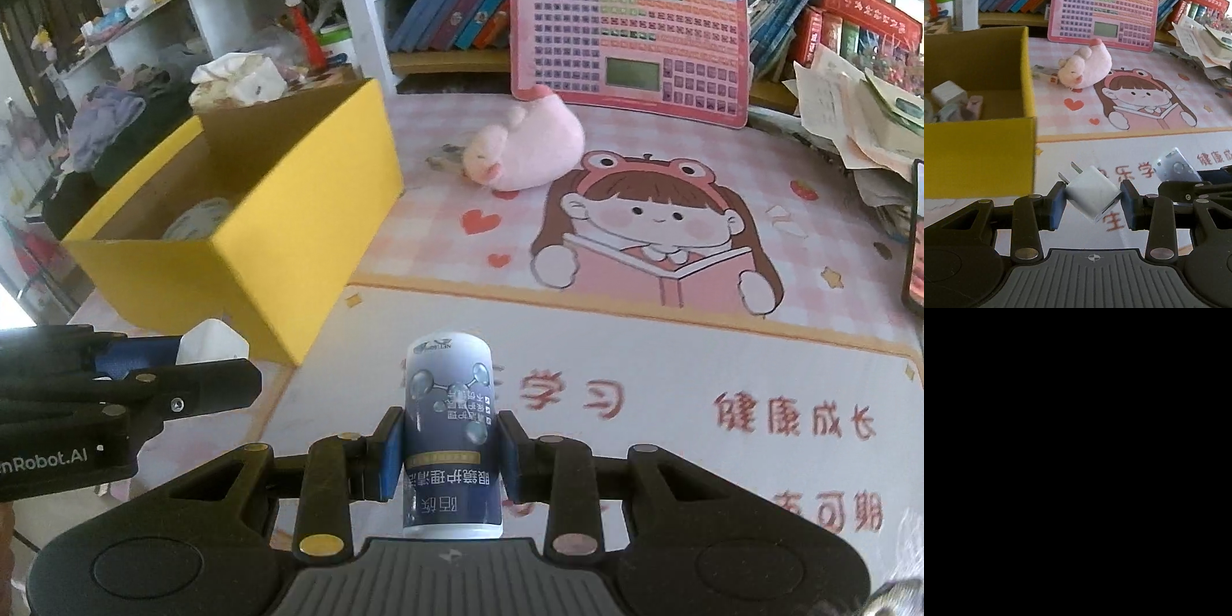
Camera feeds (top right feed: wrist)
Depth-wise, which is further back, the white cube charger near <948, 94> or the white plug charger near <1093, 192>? The white cube charger sits farther back.
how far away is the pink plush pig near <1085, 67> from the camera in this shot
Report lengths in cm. 39.8 cm.
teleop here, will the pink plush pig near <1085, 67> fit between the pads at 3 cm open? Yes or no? no
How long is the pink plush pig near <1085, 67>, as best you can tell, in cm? around 10.8 cm
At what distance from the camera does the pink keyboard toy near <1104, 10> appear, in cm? Roughly 58.0 cm from the viewpoint.
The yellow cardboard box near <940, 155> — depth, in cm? It's about 17.1 cm away.
